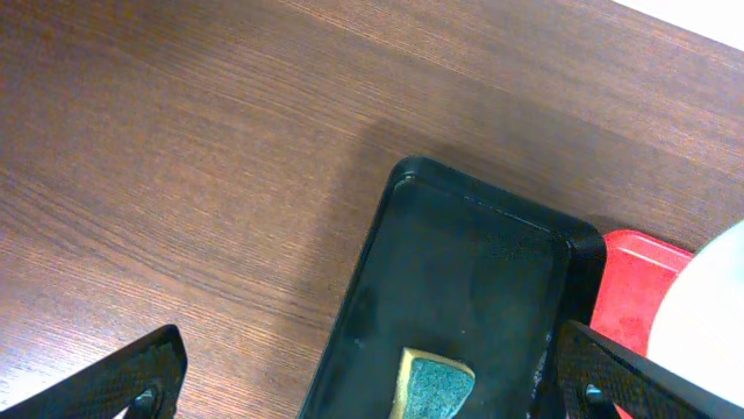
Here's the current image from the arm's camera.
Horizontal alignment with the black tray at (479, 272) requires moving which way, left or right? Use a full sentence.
The black tray at (479, 272) lies to the gripper's right.
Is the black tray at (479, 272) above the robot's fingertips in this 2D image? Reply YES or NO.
YES.
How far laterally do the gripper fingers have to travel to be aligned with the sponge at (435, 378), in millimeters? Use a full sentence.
To be in line with the sponge at (435, 378), the fingertips should slide 47 mm right.
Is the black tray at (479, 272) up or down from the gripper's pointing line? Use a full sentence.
In the tool frame, the vertical direction toward the black tray at (479, 272) is down.
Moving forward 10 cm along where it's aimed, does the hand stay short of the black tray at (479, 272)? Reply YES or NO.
YES
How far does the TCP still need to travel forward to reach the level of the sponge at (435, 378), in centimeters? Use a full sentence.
The approach-axis offset between the TCP and the sponge at (435, 378) is 12.7 cm.
